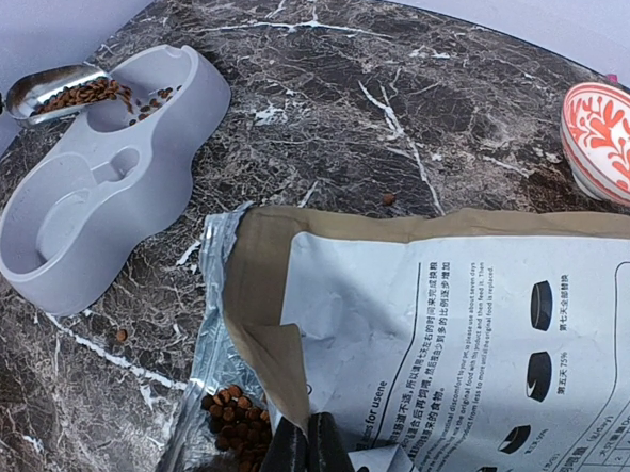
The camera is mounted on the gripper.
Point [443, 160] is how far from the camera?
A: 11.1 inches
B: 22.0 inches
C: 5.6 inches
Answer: A
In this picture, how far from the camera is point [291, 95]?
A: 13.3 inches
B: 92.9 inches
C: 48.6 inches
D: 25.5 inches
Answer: A
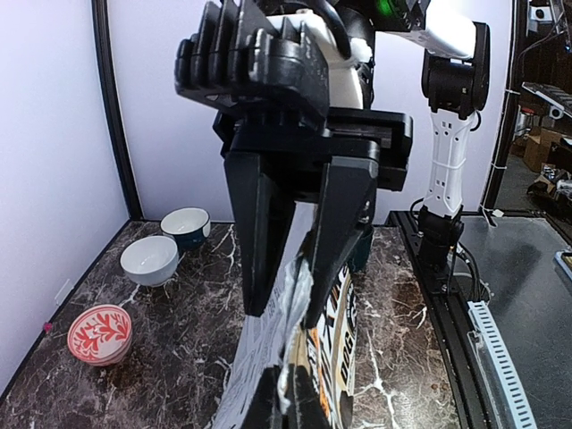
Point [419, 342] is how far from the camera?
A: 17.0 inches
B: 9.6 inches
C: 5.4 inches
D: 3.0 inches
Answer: A
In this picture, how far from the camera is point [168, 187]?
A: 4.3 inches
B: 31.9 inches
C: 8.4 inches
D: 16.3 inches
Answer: B
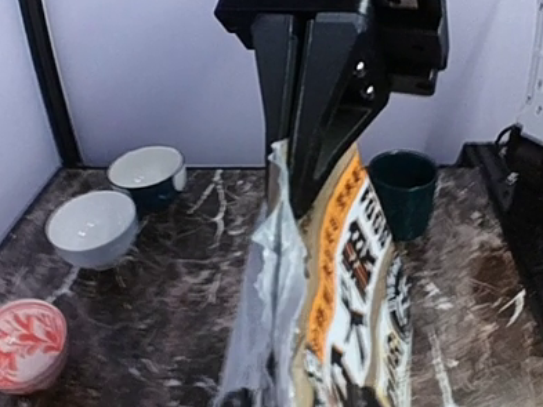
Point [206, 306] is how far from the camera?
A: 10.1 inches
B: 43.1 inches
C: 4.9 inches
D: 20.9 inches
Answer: D
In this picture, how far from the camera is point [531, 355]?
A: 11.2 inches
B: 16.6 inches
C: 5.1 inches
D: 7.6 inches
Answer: B
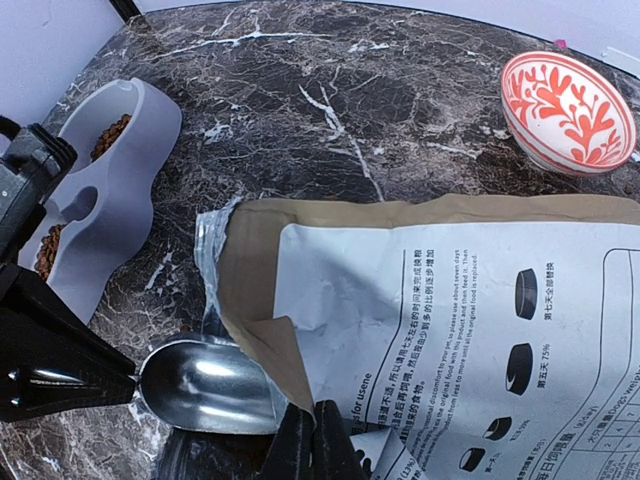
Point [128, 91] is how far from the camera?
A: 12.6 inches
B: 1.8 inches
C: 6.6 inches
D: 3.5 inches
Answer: A
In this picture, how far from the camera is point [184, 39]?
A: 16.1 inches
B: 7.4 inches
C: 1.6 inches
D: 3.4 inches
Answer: A
